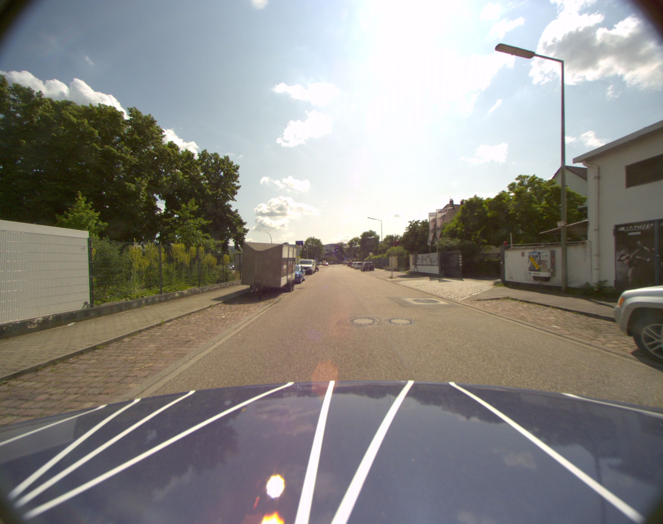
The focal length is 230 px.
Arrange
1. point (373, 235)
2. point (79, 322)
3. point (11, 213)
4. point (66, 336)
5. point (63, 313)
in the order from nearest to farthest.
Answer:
point (66, 336) → point (79, 322) → point (63, 313) → point (11, 213) → point (373, 235)

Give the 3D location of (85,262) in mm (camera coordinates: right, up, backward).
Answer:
(-7609, 76, -7156)

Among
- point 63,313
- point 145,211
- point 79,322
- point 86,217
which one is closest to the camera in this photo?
point 79,322

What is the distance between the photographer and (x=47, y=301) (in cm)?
619

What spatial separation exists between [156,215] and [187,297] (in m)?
17.1

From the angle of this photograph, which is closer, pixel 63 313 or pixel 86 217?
pixel 63 313

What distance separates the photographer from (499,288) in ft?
37.3

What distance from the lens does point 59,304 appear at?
644 centimetres

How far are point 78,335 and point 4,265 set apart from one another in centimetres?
239

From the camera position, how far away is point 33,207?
12785mm

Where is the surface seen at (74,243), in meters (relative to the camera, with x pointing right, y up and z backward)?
(-7.64, 0.61, -6.89)

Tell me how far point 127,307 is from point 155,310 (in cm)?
90

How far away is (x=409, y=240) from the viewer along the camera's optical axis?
76.9ft

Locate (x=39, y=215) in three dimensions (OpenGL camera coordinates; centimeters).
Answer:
(-1702, 282, -1350)

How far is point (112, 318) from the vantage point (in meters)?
6.80

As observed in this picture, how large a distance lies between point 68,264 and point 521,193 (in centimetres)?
2402

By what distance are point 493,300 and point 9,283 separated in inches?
559

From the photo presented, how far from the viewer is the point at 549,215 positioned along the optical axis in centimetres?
1808

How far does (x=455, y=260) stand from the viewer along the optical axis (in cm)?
1794

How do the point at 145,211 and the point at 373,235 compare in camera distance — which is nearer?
the point at 145,211

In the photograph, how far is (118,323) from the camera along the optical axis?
21.0ft

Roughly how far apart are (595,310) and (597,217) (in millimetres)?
3152

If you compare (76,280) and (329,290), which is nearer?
(76,280)
